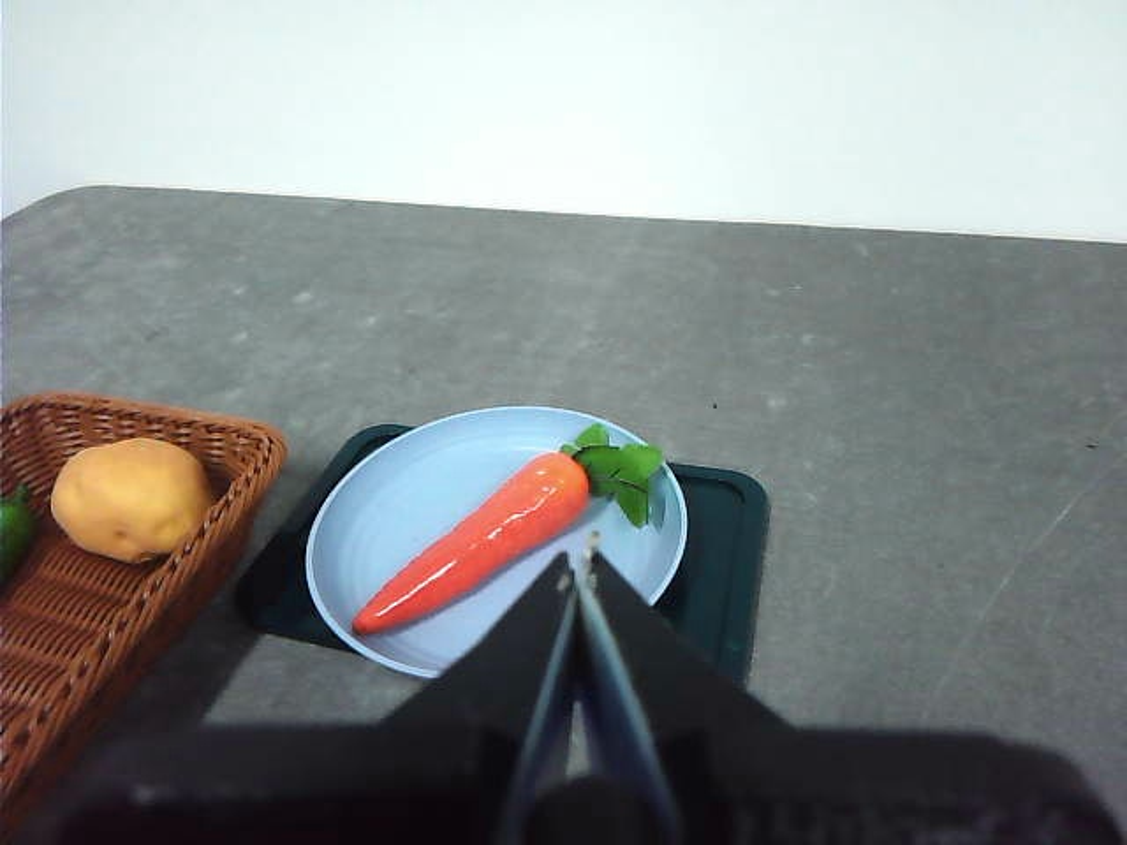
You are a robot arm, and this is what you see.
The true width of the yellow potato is 76 millimeters.
